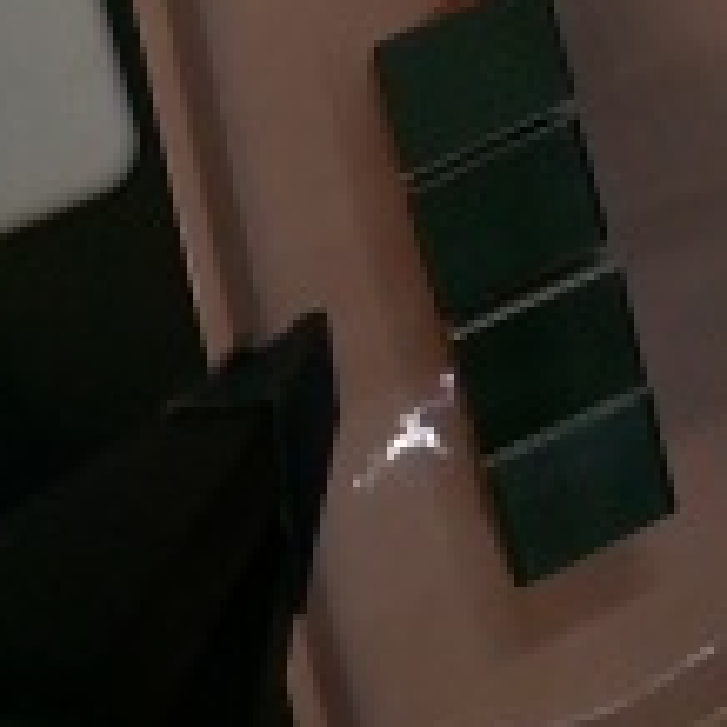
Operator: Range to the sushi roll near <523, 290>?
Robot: Somewhere near 8.6 inches.
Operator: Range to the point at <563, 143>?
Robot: Somewhere near 8.5 inches.
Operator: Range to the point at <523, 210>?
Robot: Somewhere near 8.6 inches.
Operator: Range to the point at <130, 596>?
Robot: Somewhere near 3.3 inches.
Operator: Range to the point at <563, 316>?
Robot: Somewhere near 8.6 inches.
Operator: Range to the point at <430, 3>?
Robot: Somewhere near 9.7 inches.
